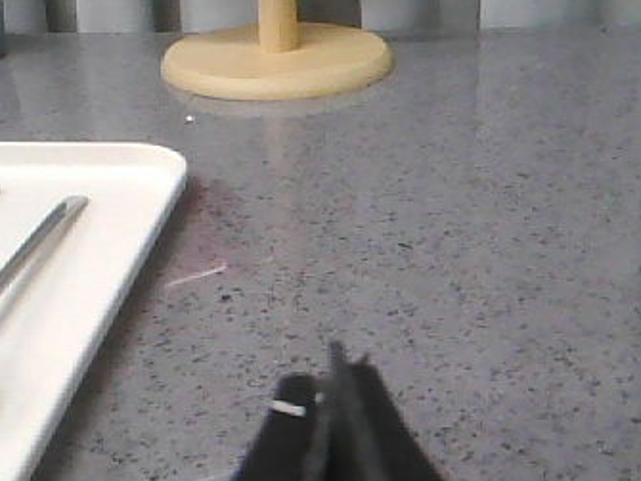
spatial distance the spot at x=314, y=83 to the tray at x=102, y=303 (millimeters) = 275
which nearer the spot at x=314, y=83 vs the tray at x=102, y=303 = tray at x=102, y=303
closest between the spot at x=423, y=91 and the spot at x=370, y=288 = spot at x=370, y=288
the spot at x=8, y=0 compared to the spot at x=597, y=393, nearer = spot at x=597, y=393
